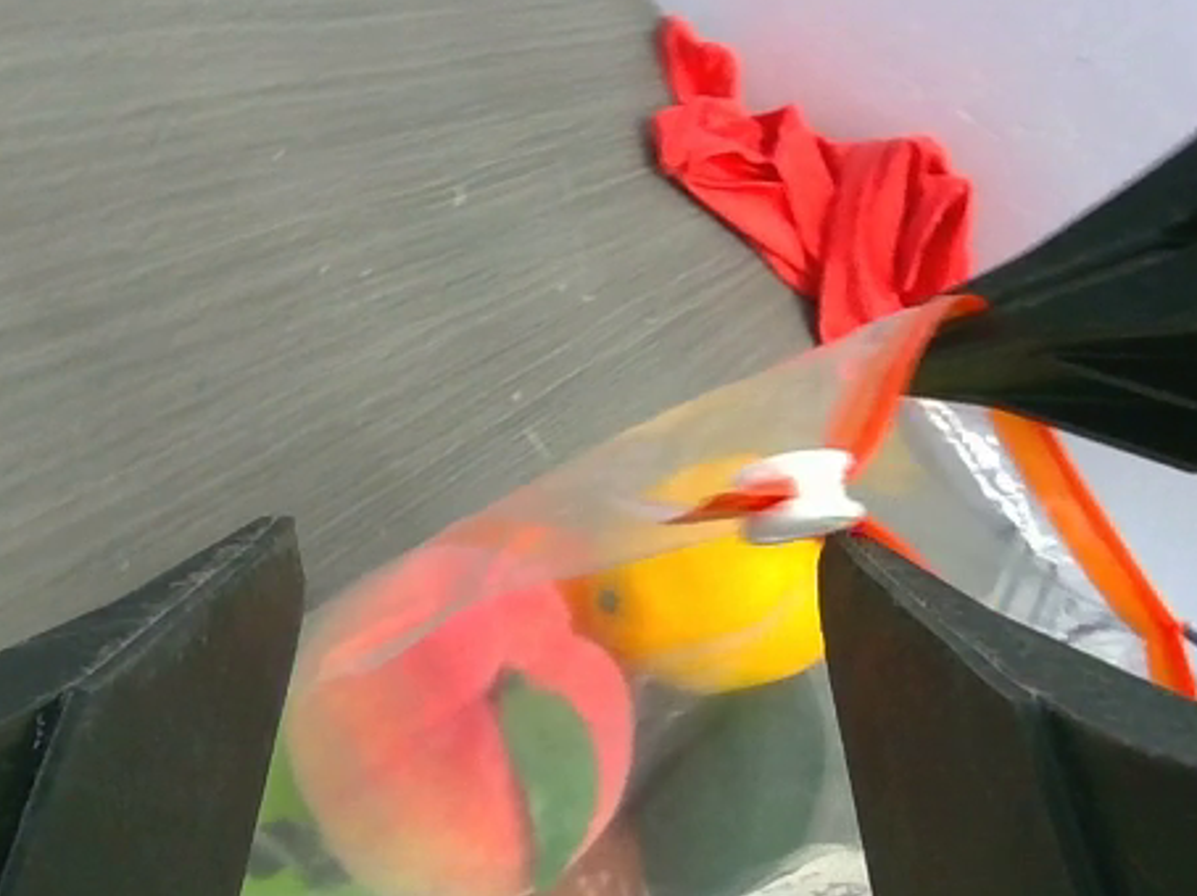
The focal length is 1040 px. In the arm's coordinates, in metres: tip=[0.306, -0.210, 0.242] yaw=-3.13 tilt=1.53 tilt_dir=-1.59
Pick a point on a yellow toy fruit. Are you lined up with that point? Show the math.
Yellow toy fruit: at (715, 617)
Going straight down, the gripper lands at: (64, 853)
Offset right in the image ~ 0.095 m
Offset up in the image ~ 0.040 m
Image right, in the arm's axes = (cos(yaw), sin(yaw)) = (cos(-3.13), sin(-3.13)) = (-1.000, -0.012)
Image up, in the arm's axes = (-sin(yaw), cos(yaw)) = (0.012, -1.000)
Move = offset right * image right + offset up * image up = 0.095 * (-1.000, -0.012) + 0.040 * (0.012, -1.000) = (-0.095, -0.041) m
Goal = tip + move = (0.306, -0.210) + (-0.095, -0.041) = (0.211, -0.251) m
Length of the move = sqrt((-0.095)**2 + (-0.041)**2) = 0.103 m
Lined up (within 0.02 m)? 0.103 >= 0.02, so no
